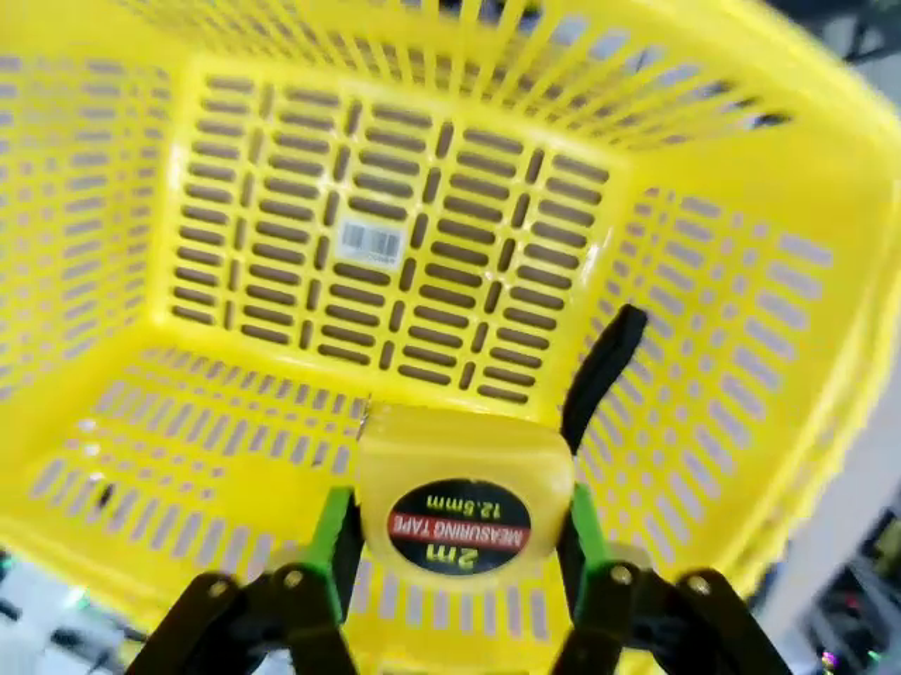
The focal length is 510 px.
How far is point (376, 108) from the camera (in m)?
0.241
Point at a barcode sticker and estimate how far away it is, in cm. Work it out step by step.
Pixel: (363, 242)
Opposite edges: (339, 237), (402, 251)
Span in the image = √((402 − 339)² + (251 − 237)²) = 65 px
Actual span ≈ 3.6 cm
Depth = focal length × actual span / span in the image = 510 × 3.6 / 65 = 28.2 cm
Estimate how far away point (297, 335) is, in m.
0.296
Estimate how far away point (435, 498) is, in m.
0.118
